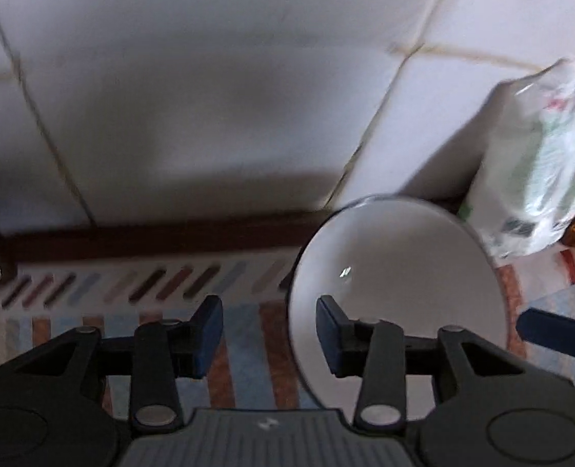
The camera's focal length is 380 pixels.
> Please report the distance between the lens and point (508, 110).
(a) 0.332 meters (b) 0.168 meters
b
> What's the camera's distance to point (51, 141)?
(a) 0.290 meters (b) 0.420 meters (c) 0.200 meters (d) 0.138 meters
d
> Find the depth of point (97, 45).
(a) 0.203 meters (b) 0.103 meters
b
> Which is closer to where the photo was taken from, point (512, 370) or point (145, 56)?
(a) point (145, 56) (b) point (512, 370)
b
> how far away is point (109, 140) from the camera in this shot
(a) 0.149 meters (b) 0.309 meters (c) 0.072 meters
a
